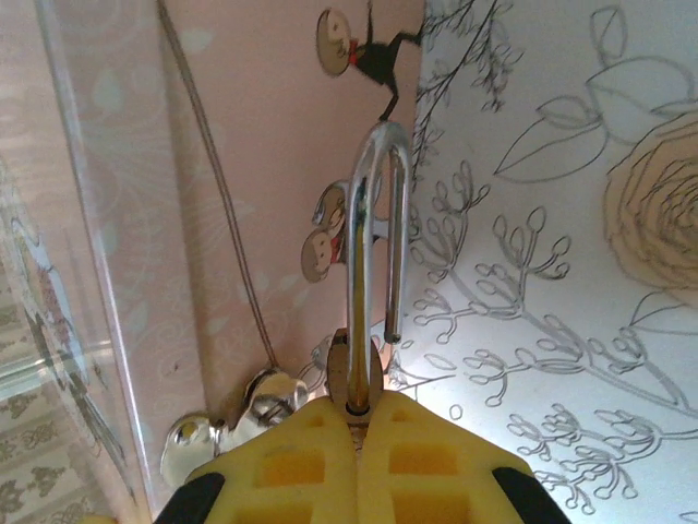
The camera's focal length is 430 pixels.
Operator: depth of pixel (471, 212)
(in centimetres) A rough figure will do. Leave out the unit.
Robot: 11
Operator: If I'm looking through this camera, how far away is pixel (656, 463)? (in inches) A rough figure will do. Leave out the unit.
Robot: 4
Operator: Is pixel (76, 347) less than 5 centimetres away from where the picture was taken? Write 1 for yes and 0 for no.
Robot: 0
